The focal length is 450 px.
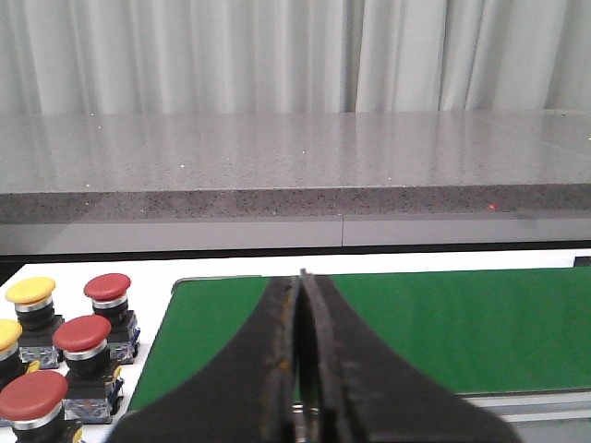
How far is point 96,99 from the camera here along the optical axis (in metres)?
1.05

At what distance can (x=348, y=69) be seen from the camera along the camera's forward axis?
1063 mm

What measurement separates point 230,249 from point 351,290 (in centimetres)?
26.1

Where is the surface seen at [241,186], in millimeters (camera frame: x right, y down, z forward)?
(-70, -18, 574)

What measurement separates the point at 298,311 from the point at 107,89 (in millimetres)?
1053

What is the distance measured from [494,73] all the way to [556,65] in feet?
0.45

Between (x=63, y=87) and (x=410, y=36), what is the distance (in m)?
0.79

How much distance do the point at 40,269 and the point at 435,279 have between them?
48.1cm

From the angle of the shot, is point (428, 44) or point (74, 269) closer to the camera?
point (74, 269)

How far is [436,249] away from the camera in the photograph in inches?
24.29

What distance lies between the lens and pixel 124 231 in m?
0.59

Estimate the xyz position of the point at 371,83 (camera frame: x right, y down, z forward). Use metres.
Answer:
(0.177, -0.276, 1.064)

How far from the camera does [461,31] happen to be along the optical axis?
102.1 centimetres

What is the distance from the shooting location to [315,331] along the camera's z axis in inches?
3.53

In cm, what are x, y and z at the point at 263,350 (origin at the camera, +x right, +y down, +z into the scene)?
(-0.6, 2.6, 7.9)

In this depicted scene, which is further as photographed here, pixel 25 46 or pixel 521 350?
pixel 25 46

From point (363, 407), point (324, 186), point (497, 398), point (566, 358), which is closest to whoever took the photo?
point (363, 407)

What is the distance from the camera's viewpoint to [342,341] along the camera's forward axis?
0.273 feet

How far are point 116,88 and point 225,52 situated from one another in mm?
262

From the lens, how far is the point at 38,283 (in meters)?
0.39

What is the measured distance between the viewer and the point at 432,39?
1.02 m

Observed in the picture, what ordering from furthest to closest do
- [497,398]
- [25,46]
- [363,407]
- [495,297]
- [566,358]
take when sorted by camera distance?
1. [25,46]
2. [495,297]
3. [566,358]
4. [497,398]
5. [363,407]

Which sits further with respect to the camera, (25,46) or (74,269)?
(25,46)
